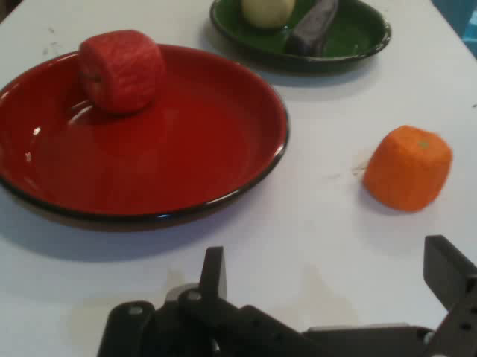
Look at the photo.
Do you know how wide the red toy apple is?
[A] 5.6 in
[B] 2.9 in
B
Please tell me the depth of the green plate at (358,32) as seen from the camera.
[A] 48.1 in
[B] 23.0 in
B
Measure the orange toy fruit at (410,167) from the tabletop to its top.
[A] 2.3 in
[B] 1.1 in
A
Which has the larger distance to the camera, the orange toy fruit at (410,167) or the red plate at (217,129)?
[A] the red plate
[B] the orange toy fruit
A
